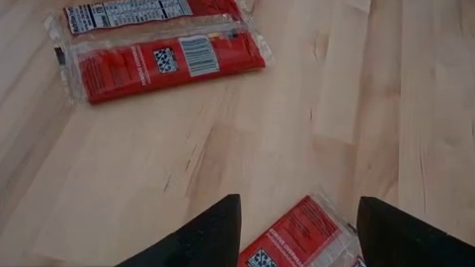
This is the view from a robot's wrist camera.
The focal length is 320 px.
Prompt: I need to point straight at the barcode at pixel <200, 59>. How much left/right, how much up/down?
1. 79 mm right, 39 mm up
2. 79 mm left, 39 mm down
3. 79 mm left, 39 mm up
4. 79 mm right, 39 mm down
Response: 3

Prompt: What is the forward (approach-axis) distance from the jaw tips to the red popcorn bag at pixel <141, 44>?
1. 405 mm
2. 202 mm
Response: 2

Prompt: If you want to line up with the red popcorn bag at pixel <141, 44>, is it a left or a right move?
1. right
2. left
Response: 2

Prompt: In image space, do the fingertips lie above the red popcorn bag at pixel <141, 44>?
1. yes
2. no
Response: 2

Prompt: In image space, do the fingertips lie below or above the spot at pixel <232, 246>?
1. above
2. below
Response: 1

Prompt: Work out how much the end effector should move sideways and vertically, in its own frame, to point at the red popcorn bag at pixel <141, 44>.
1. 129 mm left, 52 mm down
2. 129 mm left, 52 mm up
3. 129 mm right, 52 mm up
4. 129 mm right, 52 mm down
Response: 2

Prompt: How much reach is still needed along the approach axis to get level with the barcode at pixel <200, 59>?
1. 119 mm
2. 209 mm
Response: 2

